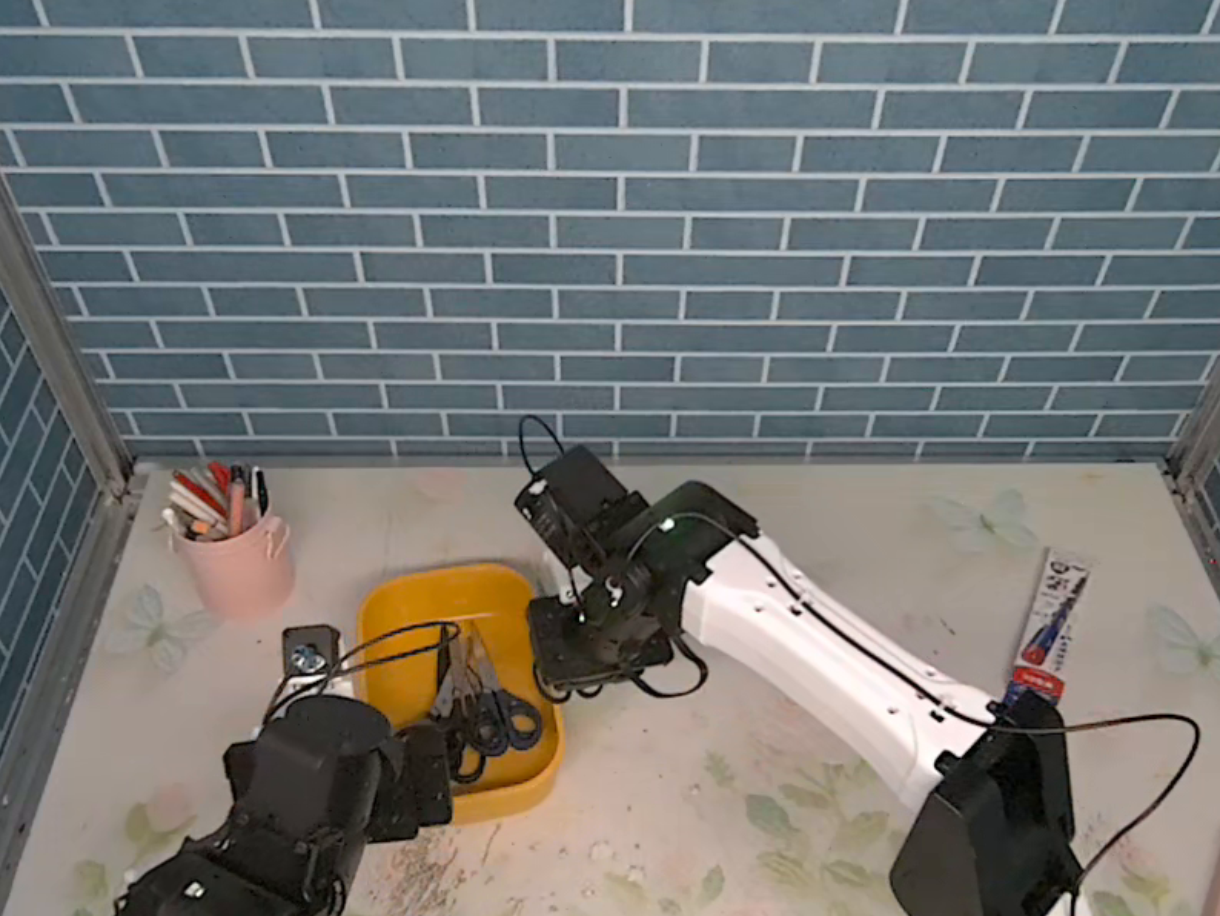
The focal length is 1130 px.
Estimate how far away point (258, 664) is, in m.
1.071
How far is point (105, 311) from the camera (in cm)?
111.7
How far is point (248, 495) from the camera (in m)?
1.050
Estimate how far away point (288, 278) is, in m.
1.084
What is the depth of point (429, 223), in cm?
104.0
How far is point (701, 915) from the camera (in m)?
0.918
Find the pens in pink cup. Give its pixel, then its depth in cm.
(217, 501), 106.4 cm
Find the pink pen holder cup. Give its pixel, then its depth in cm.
(248, 575), 107.1 cm
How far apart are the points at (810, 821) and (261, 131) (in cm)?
75.9
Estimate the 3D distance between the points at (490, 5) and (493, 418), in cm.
44.1
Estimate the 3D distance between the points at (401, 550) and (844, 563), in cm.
45.2
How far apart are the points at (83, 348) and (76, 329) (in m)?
0.023
